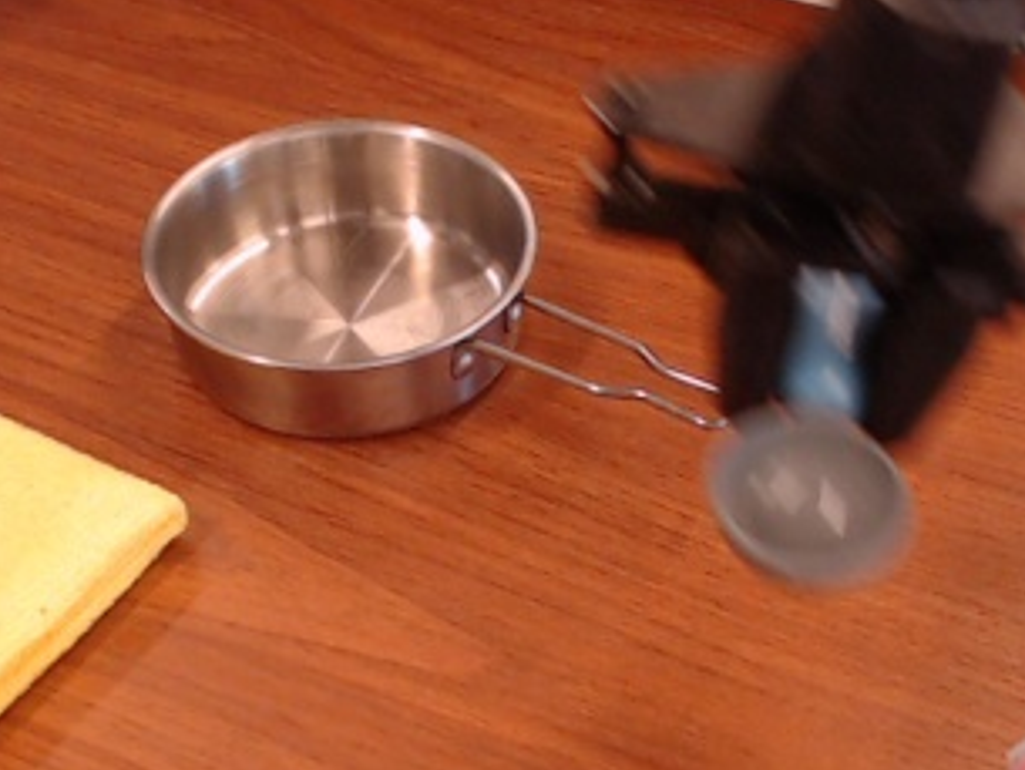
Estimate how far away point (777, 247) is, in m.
0.348
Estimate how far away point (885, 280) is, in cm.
36.1
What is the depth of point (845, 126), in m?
0.326
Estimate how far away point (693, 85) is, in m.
0.346
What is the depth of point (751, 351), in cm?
36.9
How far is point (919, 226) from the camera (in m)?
0.357
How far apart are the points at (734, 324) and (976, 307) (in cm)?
4.3
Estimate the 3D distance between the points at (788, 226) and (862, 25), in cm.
4.7
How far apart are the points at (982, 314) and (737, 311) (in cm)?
4.2
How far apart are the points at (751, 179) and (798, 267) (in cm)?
1.7
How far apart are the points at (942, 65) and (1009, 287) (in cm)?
4.9
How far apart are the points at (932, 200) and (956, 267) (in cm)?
1.9
